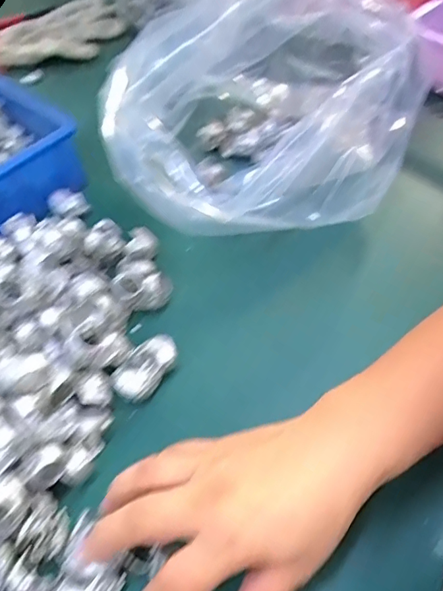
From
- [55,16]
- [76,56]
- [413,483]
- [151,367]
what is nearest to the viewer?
[413,483]

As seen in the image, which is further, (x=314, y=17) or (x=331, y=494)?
(x=314, y=17)

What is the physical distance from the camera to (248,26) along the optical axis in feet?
1.437

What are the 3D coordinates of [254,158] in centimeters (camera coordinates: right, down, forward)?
(3.4, -13.8, 47.6)

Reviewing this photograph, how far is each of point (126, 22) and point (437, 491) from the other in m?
0.668

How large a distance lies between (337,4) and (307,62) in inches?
2.45

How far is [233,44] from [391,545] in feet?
1.412

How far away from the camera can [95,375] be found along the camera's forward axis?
0.347 meters

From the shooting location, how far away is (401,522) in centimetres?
28.4

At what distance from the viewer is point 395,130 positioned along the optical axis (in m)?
0.425

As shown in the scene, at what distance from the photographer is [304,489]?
0.235 metres

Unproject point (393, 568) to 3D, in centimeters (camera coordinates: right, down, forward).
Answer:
(10.3, 16.3, 28.3)

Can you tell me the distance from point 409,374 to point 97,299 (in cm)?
22.1

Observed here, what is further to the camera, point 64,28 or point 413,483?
point 64,28

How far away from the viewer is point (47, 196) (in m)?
0.455

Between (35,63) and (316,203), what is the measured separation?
454mm

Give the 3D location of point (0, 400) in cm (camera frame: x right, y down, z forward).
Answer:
(-13.5, 6.4, 29.7)

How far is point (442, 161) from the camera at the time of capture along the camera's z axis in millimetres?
487

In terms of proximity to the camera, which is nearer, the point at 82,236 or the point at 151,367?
the point at 151,367

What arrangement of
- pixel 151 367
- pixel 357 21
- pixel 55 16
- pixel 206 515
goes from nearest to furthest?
pixel 206 515 → pixel 151 367 → pixel 357 21 → pixel 55 16

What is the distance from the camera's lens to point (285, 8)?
44.1cm

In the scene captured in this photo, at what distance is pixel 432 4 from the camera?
0.564 meters

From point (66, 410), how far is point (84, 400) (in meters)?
0.013
